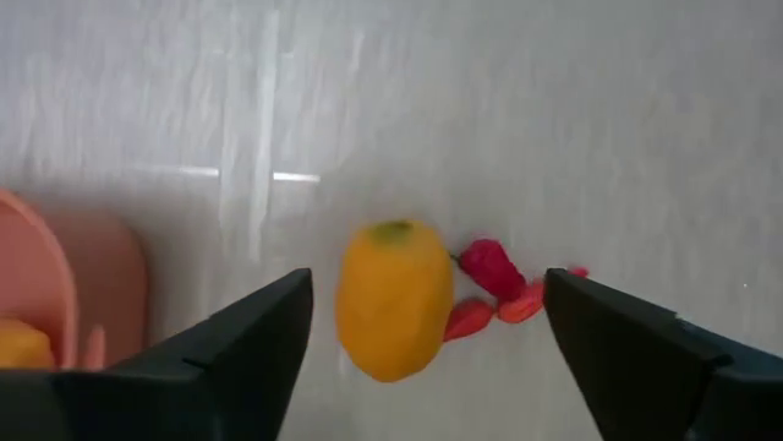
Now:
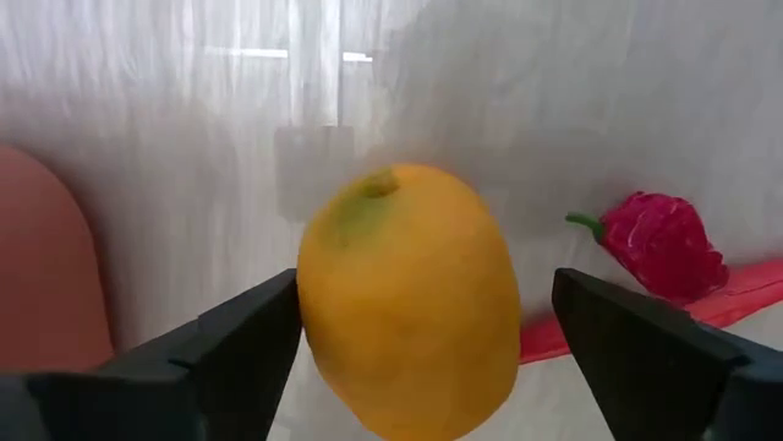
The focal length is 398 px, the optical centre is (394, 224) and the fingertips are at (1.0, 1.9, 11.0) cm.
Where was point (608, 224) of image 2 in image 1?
[465, 256]
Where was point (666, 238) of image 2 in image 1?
[491, 259]
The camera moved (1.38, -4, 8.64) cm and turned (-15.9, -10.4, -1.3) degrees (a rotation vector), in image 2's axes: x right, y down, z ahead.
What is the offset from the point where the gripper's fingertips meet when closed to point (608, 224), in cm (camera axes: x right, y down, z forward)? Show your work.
In image 1: (465, 256)
Lens distortion: small
With the camera's turn undone = (465, 256) rotated by (15.9, 10.4, 1.3) degrees = (546, 146)
Shift in y = 146 - 224 = -78 px
Pixels from centre = 146 - 224 = -78 px
Depth = (focal length × move down - pixels from centre × move ahead) / shift = (398 × (-4) - (-78) × 8.64) / (-78) = (-1592 - (-673.92)) / (-78) = -918.08 / (-78) = 11.8 cm
Right of the camera = (x - centre x) × depth / focal length = (608 - 394) × 11.8 / 398 = 6.3 cm
Down from the camera = (y - centre y) × depth / focal length = (224 - 224) × 11.8 / 398 = 0.0 cm
Offset = (right, down, depth) - fingertips = (6.3, 0.0, 11.8) - (1.0, 1.9, 11.0) = (5.3, -1.9, 0.8) cm
Between the fingers? no
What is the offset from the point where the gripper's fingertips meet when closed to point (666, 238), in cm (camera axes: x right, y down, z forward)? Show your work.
In image 1: (491, 259)
Lens distortion: small
With the camera's turn undone = (491, 259) rotated by (15.9, 10.4, 1.3) degrees = (575, 149)
Shift in x = 575 - 666 = -91 px
Pixels from centre = 575 - 394 = 181 px
Depth = (focal length × move right - pixels from centre × move ahead) / shift = (398 × 1.38 - 181 × 8.64) / (-91) = (549.24 - 1563.84) / (-91) = -1014.6 / (-91) = 11.1 cm
Right of the camera = (x - centre x) × depth / focal length = (666 - 394) × 11.1 / 398 = 7.6 cm
Down from the camera = (y - centre y) × depth / focal length = (238 - 224) × 11.1 / 398 = 0.4 cm
Offset = (right, down, depth) - fingertips = (7.6, 0.4, 11.1) - (1.0, 1.9, 11.0) = (6.6, -1.5, 0.1) cm
Between the fingers? no
